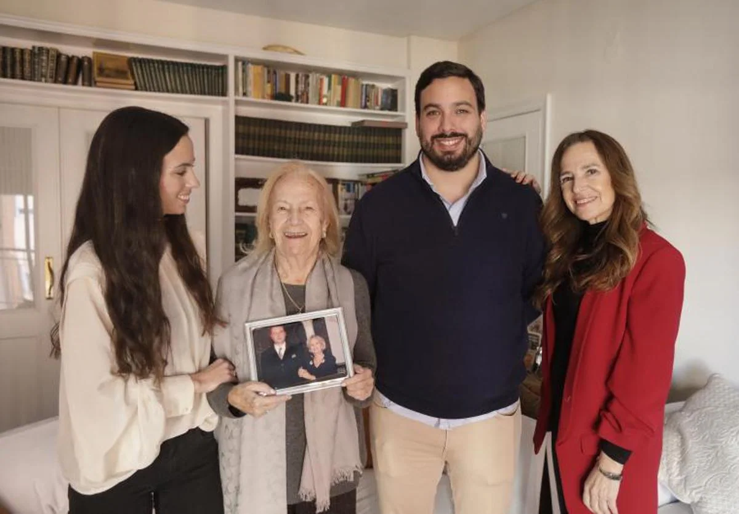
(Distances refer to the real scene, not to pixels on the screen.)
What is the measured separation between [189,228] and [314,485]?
2.54 feet

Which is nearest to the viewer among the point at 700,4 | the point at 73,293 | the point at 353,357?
the point at 73,293

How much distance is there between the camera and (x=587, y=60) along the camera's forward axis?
3330 millimetres

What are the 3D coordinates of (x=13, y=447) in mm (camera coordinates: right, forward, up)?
(-1332, 2104, -712)

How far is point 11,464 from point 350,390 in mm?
1401

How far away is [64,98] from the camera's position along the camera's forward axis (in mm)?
3578

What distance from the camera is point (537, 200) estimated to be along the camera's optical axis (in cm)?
191

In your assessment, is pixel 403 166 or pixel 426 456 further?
pixel 403 166

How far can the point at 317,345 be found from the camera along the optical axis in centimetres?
145

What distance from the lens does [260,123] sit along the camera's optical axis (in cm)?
396

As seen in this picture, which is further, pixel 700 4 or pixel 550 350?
pixel 700 4

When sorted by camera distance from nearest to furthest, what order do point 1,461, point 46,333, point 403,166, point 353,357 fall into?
point 353,357 → point 1,461 → point 46,333 → point 403,166

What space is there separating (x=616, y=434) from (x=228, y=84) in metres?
3.25

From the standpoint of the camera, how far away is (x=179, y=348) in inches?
53.9

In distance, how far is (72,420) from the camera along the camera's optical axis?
3.97ft

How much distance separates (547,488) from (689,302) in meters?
1.31

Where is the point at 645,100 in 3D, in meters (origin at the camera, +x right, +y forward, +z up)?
(1.46, 2.97, 0.82)

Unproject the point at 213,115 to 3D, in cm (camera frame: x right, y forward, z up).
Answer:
(-110, 397, 100)

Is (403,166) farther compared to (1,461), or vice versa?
(403,166)

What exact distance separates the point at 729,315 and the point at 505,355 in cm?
145

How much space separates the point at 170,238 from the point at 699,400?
2120 mm

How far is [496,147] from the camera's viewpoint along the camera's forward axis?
4.14m

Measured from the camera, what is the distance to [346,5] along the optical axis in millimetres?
3768
